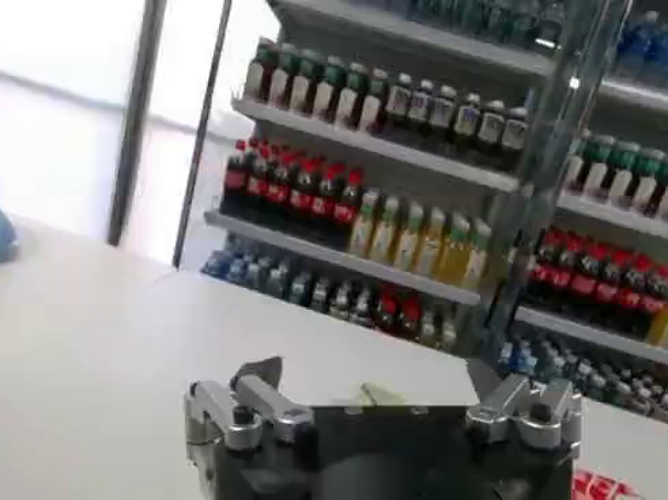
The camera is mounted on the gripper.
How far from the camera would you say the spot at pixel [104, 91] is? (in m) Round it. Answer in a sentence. The distance from the camera to the spot at pixel [104, 91] is 2.0 m.
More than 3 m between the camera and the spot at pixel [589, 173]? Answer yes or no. no
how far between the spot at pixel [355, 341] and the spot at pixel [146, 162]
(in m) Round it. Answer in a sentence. The distance separating the spot at pixel [355, 341] and the spot at pixel [146, 162] is roughly 1.8 m.
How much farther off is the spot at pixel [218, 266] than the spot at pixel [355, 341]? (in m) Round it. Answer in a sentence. In this image, the spot at pixel [218, 266] is behind the spot at pixel [355, 341] by roughly 0.8 m.
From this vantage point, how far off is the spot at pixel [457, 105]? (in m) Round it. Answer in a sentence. The spot at pixel [457, 105] sits 1.3 m from the camera.
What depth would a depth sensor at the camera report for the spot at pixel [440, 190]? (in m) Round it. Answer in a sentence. In this image, the depth of the spot at pixel [440, 190] is roughly 1.6 m.
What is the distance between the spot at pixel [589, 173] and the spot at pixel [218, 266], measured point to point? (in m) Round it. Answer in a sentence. The estimated distance from the spot at pixel [218, 266] to the spot at pixel [589, 173] is 1.2 m.
